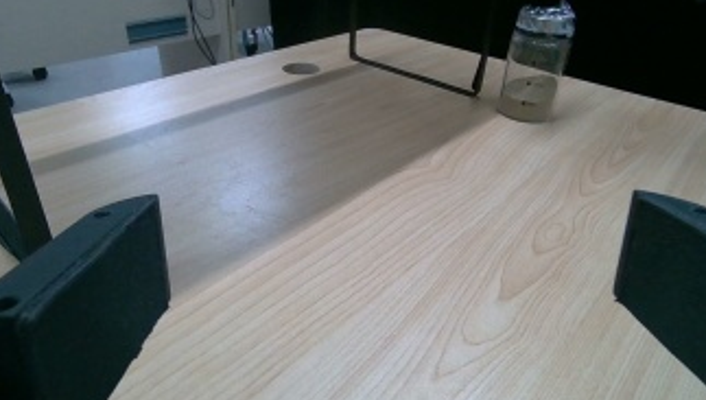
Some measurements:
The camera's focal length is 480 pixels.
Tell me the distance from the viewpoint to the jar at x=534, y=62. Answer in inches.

about 21.5 in

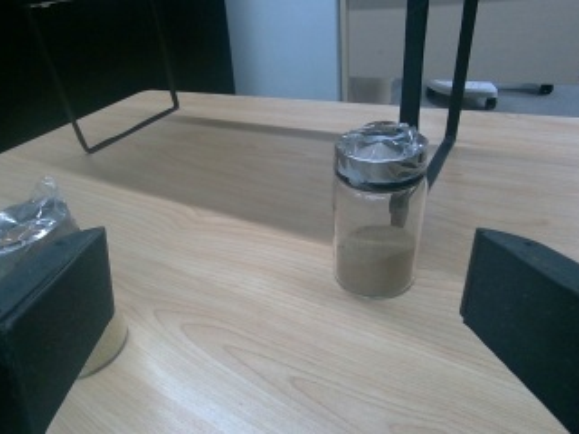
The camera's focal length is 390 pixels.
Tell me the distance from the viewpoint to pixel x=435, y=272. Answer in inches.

about 13.3 in

